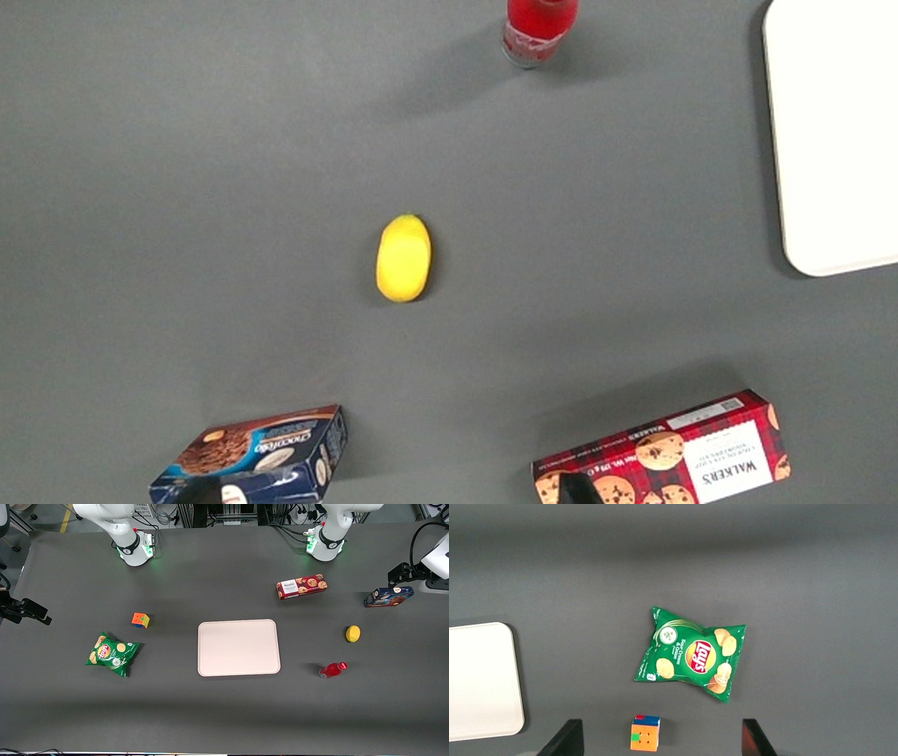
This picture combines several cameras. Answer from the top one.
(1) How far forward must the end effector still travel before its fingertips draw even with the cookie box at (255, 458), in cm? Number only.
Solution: 29
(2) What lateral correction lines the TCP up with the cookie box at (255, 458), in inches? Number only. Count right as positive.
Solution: -5
